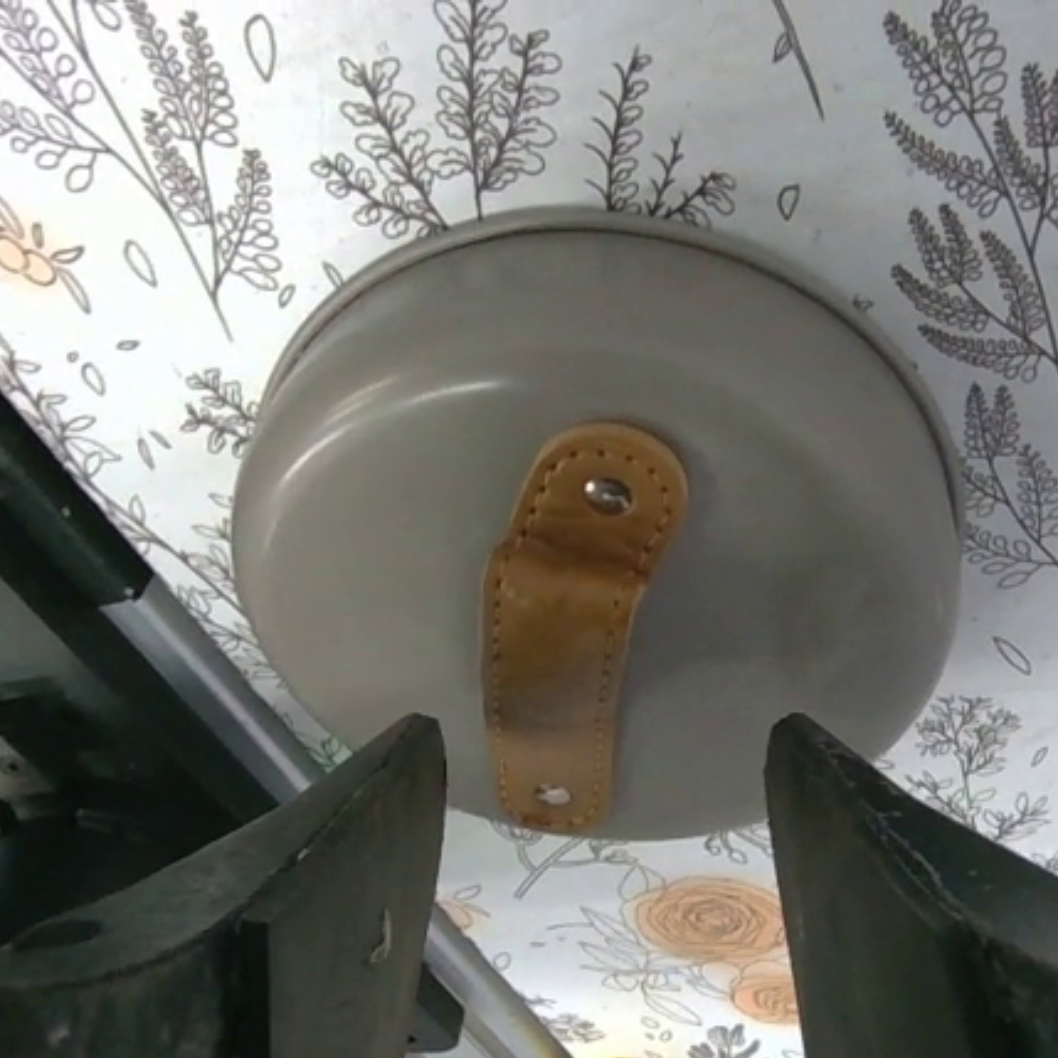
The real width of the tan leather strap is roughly 19 mm.
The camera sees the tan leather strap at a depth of 131 mm.
